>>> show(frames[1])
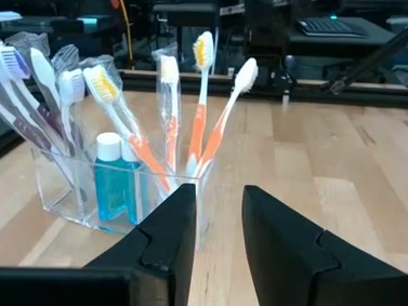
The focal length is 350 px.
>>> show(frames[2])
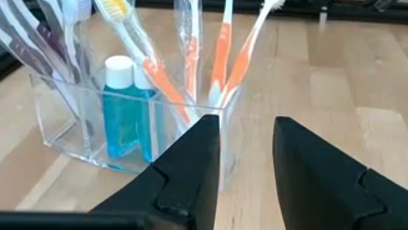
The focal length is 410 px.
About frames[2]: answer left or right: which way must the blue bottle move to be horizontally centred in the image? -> right
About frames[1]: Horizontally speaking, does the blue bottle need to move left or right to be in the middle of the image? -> right
